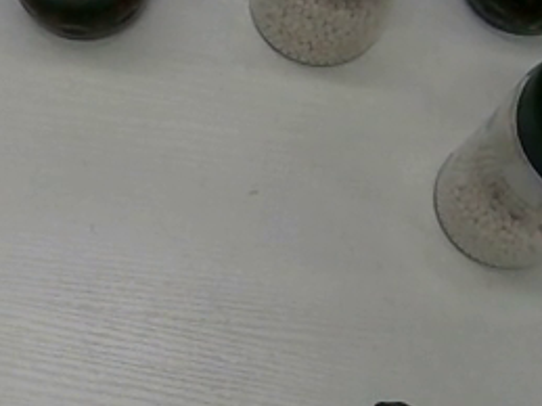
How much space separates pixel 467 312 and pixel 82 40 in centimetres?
21.5

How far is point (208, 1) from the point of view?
40.4 cm

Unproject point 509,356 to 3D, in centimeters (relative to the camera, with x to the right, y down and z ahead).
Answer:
(10.3, 6.8, 36.8)

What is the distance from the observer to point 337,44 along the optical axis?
15.18 inches

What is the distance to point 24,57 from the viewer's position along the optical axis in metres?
0.382

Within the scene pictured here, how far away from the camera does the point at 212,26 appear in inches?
15.76

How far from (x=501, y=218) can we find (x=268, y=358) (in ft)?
0.359

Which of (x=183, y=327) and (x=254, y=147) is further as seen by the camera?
(x=254, y=147)

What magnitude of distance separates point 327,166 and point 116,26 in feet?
0.381

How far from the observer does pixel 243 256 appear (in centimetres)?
36.6

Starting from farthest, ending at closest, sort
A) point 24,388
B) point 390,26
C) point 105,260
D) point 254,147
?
point 390,26, point 254,147, point 105,260, point 24,388

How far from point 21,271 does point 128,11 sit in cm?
12.7

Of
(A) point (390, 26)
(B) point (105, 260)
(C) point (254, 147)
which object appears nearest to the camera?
(B) point (105, 260)

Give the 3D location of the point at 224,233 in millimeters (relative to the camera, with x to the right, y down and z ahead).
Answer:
(-21, 14, 368)

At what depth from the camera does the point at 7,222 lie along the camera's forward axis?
0.355m

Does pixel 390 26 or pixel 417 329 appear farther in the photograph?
pixel 390 26

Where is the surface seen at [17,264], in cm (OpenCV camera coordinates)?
(-11.1, 2.6, 35.0)

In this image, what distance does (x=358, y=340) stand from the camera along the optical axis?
14.19 inches

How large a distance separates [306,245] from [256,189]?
34 mm

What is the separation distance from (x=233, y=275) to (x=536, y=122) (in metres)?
0.137

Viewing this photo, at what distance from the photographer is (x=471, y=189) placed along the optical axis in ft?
1.144

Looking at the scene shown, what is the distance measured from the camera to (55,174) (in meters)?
0.366
